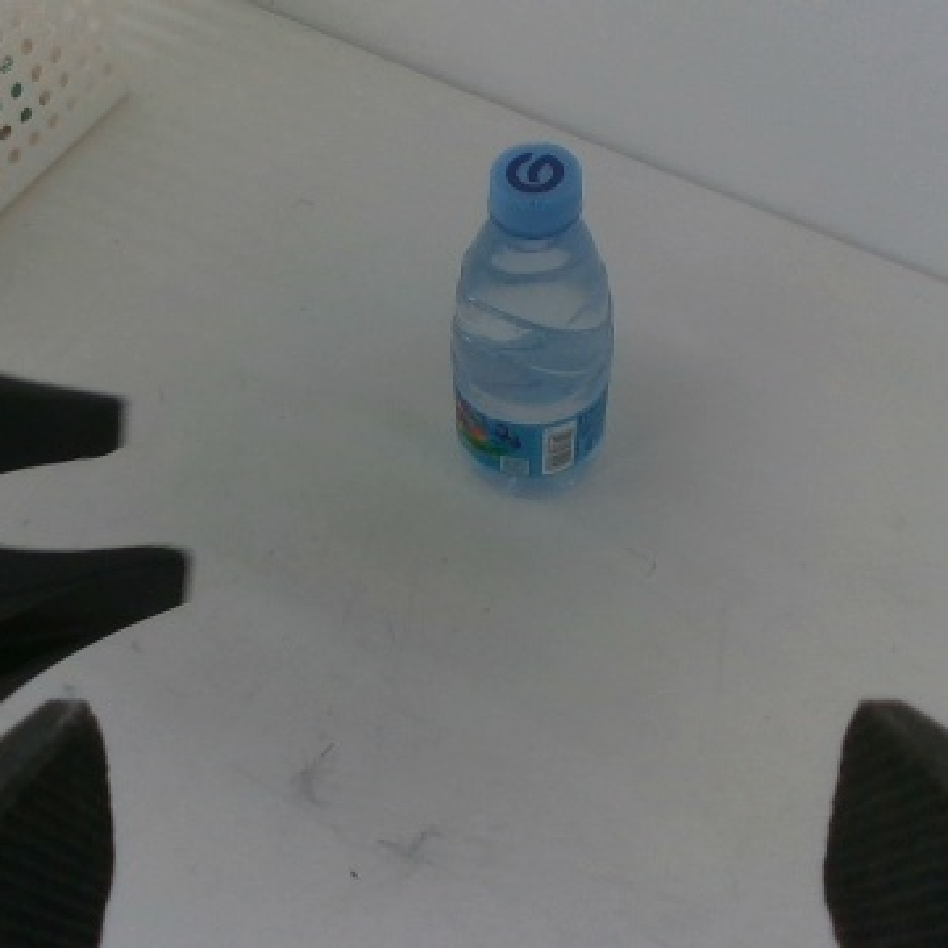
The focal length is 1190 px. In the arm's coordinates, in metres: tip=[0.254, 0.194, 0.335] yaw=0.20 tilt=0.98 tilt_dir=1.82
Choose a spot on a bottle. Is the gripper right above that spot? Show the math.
Bottle: pixel (535, 333)
Going straight down, the gripper lands: below the image
Gap right in the image ≈ 0.025 m
Gap up in the image ≈ 0.248 m
Image right, in the arm's axes = (cos(yaw), sin(yaw)) = (cos(0.20), sin(0.20)) = (0.980, 0.199)
Image up, in the arm's axes = (-sin(yaw), cos(yaw)) = (-0.199, 0.980)
Move = gap right × image right + gap up × image up = 0.025 × (0.980, 0.199) + 0.248 × (-0.199, 0.980) = (-0.025, 0.248) m
Goal = tip + move = (0.254, 0.194) + (-0.025, 0.248) = (0.229, 0.442) m
Distance to move = √((-0.025)² + 0.248²) = 0.249 m
Lined up (within 0.02 m)? 0.249 ≥ 0.02, so no
